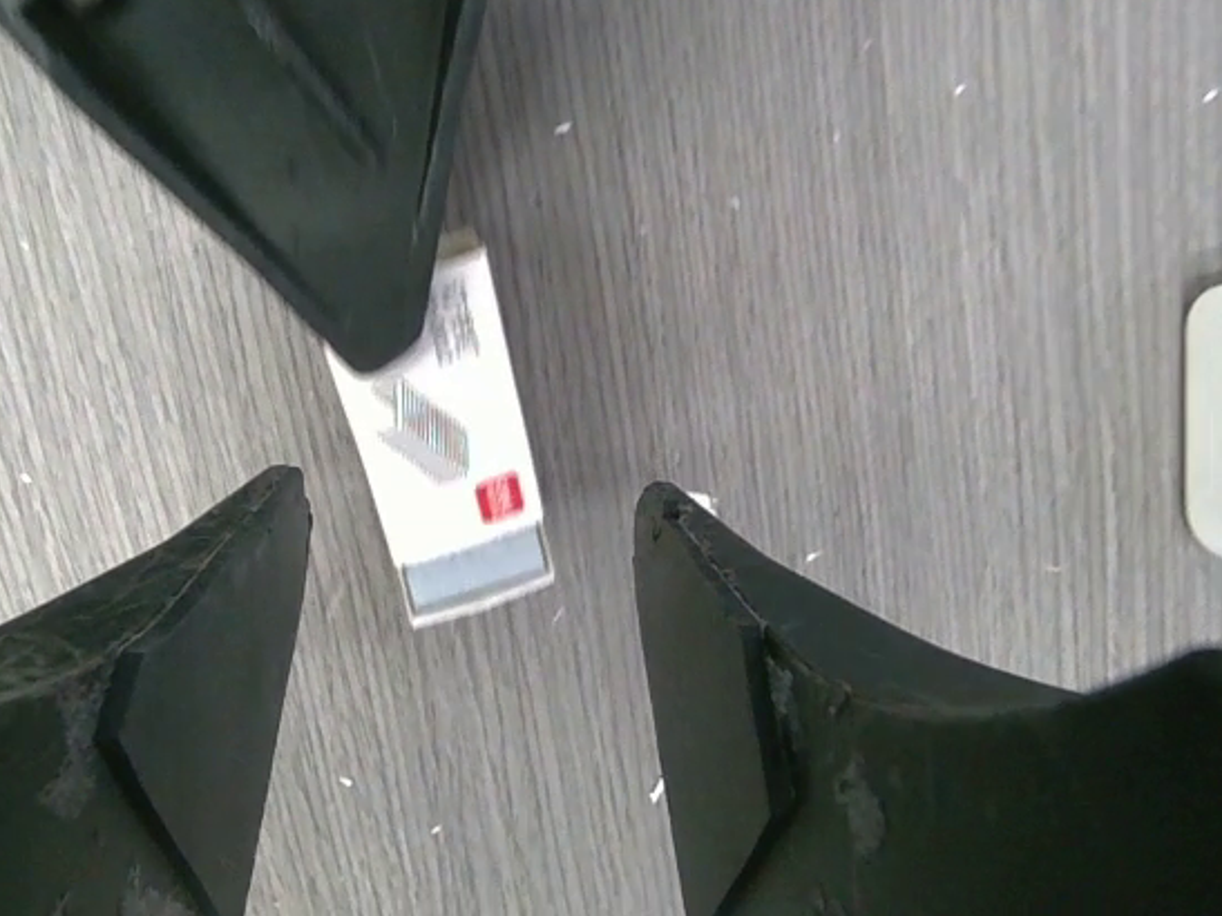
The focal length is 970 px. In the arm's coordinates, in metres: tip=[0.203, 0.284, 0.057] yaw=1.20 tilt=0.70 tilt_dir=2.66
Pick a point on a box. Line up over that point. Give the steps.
Box: at (436, 425)
Going straight down, the gripper lands at: (455, 454)
Gap right in the picture ≈ -0.003 m
Gap up in the picture ≈ 0.005 m
Picture right, in the arm's axes = (cos(yaw), sin(yaw)) = (cos(1.20), sin(1.20)) = (0.362, 0.932)
Picture up, in the arm's axes = (-sin(yaw), cos(yaw)) = (-0.932, 0.362)
Move = gap right · picture right + gap up · picture up = -0.003 · (0.362, 0.932) + 0.005 · (-0.932, 0.362) = (-0.006, -0.001) m
New position = tip + move = (0.203, 0.284) + (-0.006, -0.001) = (0.197, 0.283) m
Length of the move = √((-0.006)² + (-0.001)²) = 0.006 m
Already lined up (within 0.02 m)? 0.006 < 0.02, so yes
